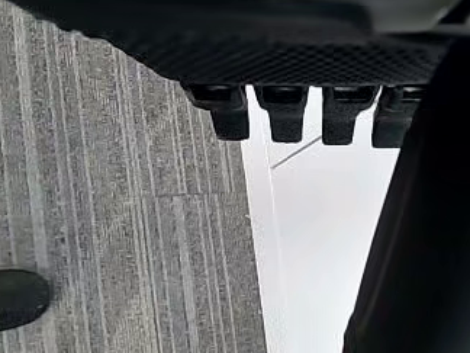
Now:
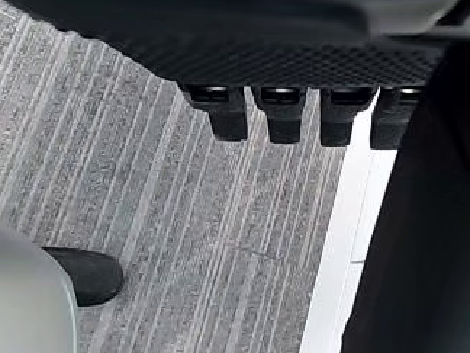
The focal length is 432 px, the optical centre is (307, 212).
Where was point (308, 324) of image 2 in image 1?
[256, 243]
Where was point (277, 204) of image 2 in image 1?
[178, 136]
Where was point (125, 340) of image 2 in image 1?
[78, 325]
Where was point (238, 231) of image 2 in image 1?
[149, 179]
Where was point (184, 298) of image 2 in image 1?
[122, 264]
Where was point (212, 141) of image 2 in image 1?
[81, 97]
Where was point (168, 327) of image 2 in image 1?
[117, 297]
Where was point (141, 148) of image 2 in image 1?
[4, 131]
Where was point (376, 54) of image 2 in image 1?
on the gripper
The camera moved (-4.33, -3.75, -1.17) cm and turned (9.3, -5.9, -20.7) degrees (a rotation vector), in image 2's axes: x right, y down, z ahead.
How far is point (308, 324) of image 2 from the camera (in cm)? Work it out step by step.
In image 1: (256, 243)
Lens distortion: small
Without the rotation = (256, 243) rotated by (-9.3, 5.9, 20.7) degrees = (279, 300)
Shift in x = 279 - 308 = -29 px
Pixels from centre = 279 - 307 = -28 px
Depth = (focal length * move right - pixels from centre * move ahead) / shift = (432 * (-4.33) - (-28) * (-1.17)) / (-29) = (-1870.56 - 32.76) / (-29) = -1903.32 / (-29) = 65.6 cm
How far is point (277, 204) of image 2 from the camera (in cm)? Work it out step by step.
In image 1: (178, 136)
Lens distortion: small
Without the rotation = (178, 136) rotated by (-9.3, 5.9, 20.7) degrees = (248, 175)
Shift in x = 248 - 277 = -29 px
Pixels from centre = 248 - 307 = -59 px
Depth = (focal length * move right - pixels from centre * move ahead) / shift = (432 * (-4.33) - (-59) * (-1.17)) / (-29) = (-1870.56 - 69.03) / (-29) = -1939.59 / (-29) = 66.9 cm
